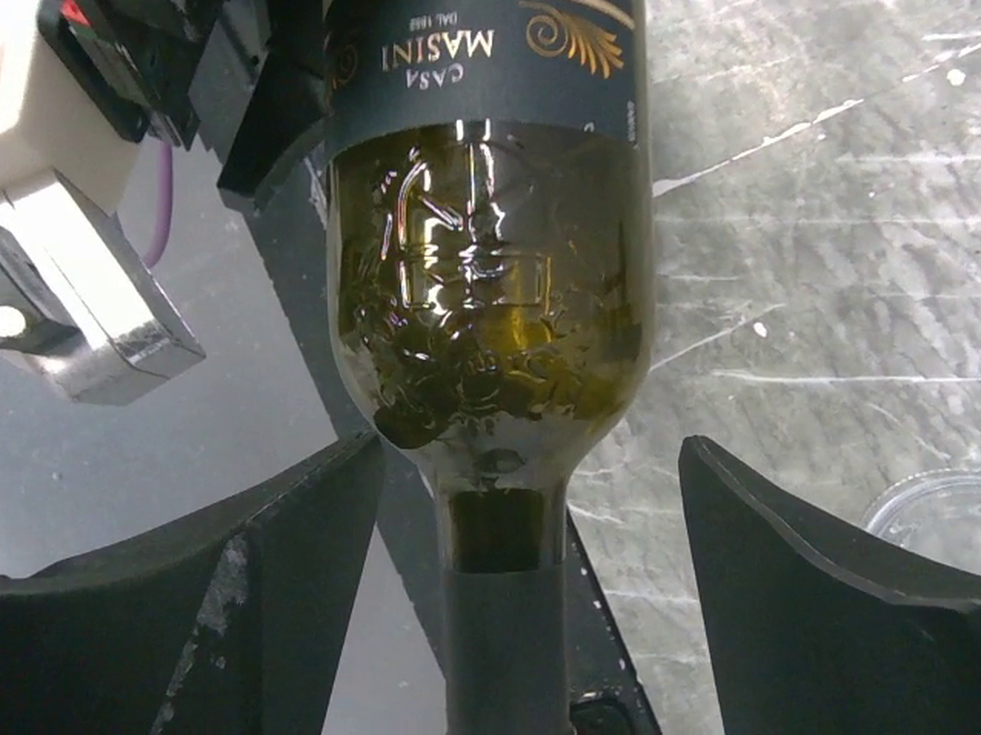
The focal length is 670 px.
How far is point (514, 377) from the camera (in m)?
0.12
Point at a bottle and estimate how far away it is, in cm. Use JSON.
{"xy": [488, 151], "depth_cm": 12.4}
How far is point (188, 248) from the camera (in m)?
0.42
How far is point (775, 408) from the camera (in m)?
0.34
